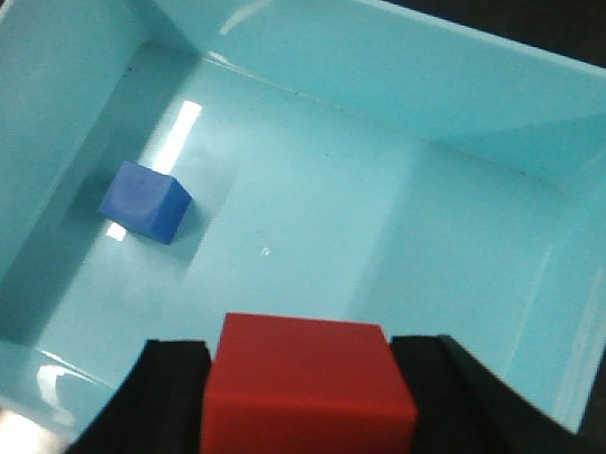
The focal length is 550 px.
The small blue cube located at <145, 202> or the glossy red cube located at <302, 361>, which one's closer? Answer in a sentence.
Comparing the glossy red cube located at <302, 361> with the small blue cube located at <145, 202>, the nearer to the camera is the glossy red cube.
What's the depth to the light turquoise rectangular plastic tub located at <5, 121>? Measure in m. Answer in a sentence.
The distance from the camera to the light turquoise rectangular plastic tub located at <5, 121> is 0.31 meters.
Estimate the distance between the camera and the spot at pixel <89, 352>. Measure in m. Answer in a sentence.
The distance from the camera to the spot at pixel <89, 352> is 0.33 meters.
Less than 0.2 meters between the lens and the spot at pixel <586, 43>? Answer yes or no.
No.
